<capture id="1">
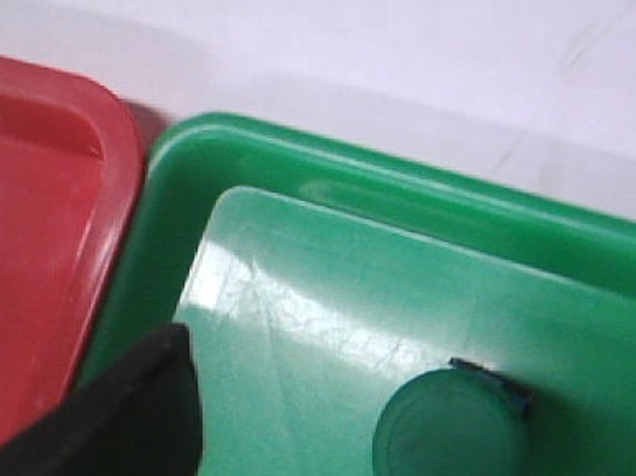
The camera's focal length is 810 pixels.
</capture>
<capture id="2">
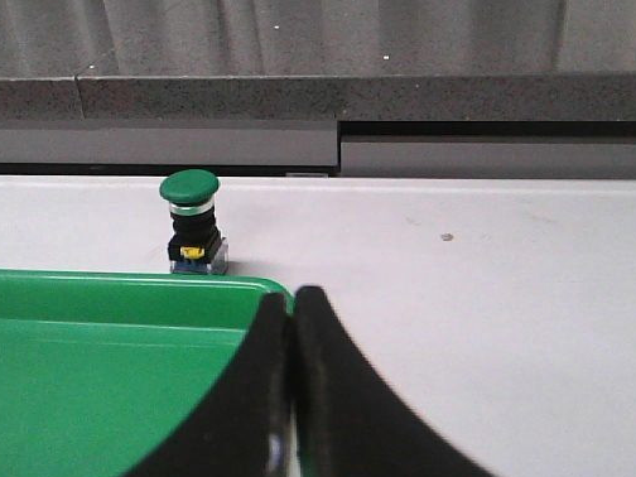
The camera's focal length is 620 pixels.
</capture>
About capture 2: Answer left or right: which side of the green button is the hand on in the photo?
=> right
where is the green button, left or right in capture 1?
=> right
